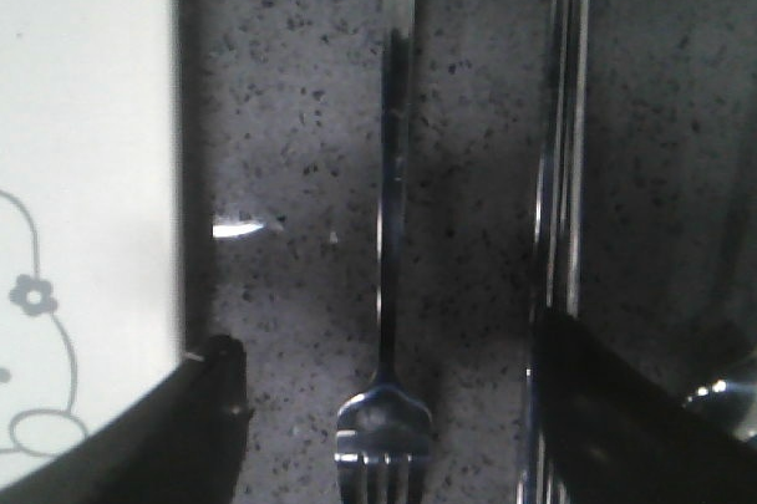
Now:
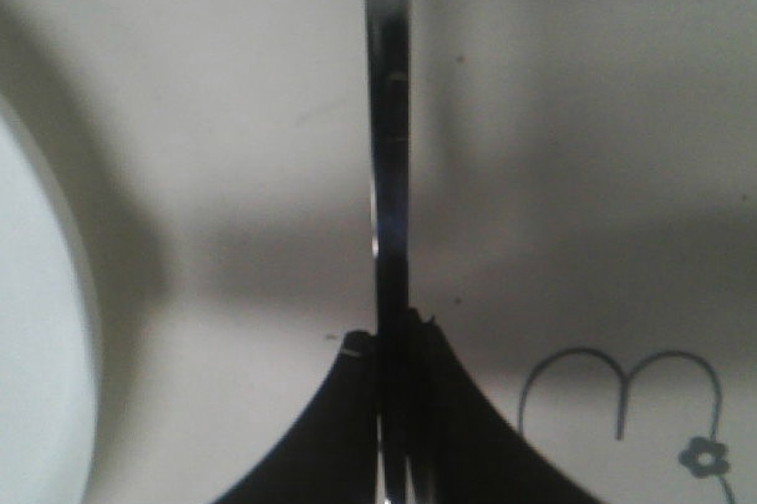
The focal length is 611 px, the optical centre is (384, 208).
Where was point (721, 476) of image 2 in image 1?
[52, 314]
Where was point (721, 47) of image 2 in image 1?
out of view
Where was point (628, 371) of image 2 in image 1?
out of view
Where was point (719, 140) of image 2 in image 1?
out of view
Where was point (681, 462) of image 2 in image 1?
[12, 300]
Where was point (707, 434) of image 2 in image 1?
[32, 272]
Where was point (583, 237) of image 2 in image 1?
out of view
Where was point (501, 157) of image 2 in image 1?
out of view
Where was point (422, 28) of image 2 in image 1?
out of view
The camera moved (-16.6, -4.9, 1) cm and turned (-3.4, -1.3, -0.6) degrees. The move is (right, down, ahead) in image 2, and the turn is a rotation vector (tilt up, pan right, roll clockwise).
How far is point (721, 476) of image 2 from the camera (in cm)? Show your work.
In image 1: (52, 314)
Lens distortion: small
Without the rotation = (52, 314) rotated by (3.4, 1.3, 0.6) degrees = (71, 273)
Disparity in x = 71 − 721 = -650 px
Pixels from centre = 71 − 384 = -313 px
Depth = (focal length × move right − pixels from centre × move ahead) ÷ disparity = (611 × (-16.6) − (-313) × 1) ÷ (-650) = (-10142.6 − (-313)) ÷ (-650) = -9829.6 ÷ (-650) = 15.1 cm
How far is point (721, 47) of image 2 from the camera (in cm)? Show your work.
In image 1: out of view, so can't triangulate
Depth ≈ 13.3 cm
